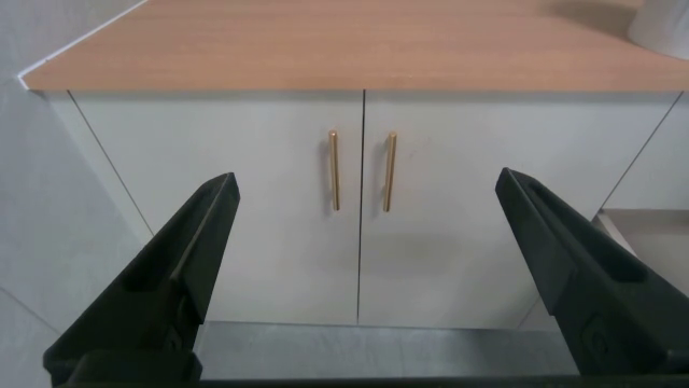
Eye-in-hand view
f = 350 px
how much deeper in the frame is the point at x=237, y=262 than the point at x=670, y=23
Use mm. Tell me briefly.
208 millimeters farther.
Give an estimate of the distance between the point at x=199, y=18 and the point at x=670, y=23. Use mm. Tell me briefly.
659 millimeters
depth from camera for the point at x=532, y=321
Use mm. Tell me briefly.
Estimated at 830 millimeters.
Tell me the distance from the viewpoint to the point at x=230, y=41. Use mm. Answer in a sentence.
It's roughly 468 millimeters from the lens.
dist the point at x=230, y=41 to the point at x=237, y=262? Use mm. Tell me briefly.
Roughly 398 millimeters in a straight line.
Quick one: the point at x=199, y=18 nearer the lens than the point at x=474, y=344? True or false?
true
